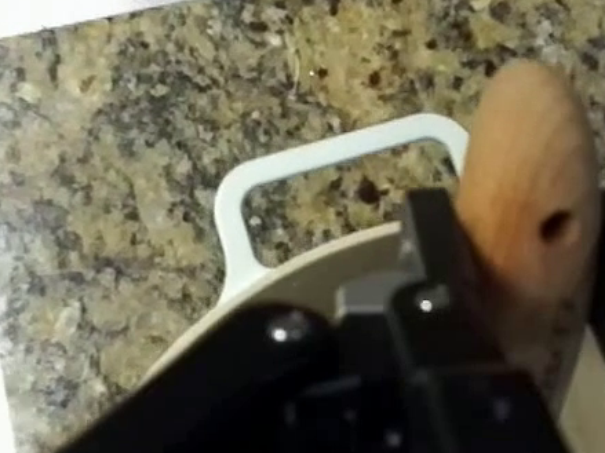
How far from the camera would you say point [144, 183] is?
about 0.392 m

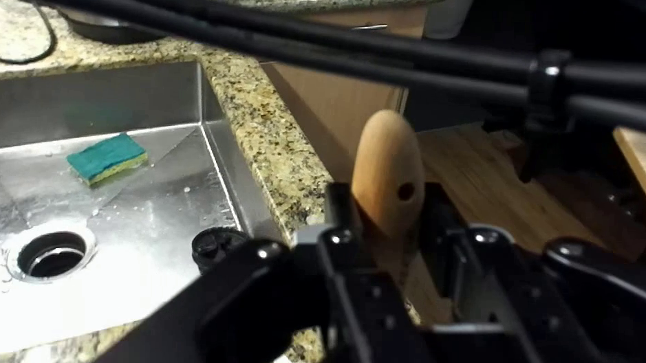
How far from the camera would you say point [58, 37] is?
about 0.857 m

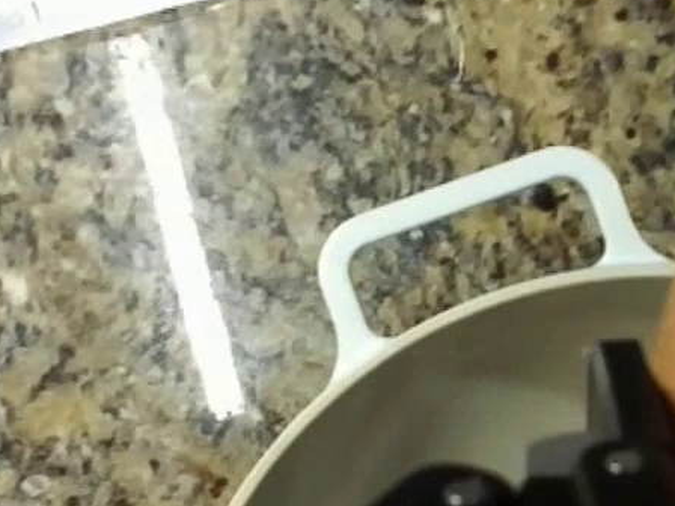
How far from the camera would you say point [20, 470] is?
about 0.400 m

